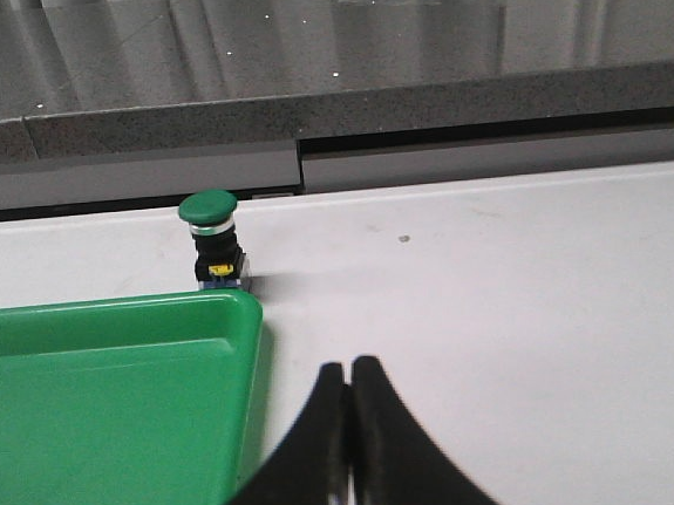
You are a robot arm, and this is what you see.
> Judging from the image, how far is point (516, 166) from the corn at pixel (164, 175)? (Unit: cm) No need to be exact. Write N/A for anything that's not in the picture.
N/A
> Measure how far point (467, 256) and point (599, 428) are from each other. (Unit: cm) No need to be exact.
roughly 17 cm
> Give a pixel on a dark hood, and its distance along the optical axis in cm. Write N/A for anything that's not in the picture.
N/A
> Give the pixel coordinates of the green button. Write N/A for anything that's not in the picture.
(213, 241)
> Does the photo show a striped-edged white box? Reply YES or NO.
NO
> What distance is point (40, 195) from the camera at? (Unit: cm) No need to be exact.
roughly 55 cm
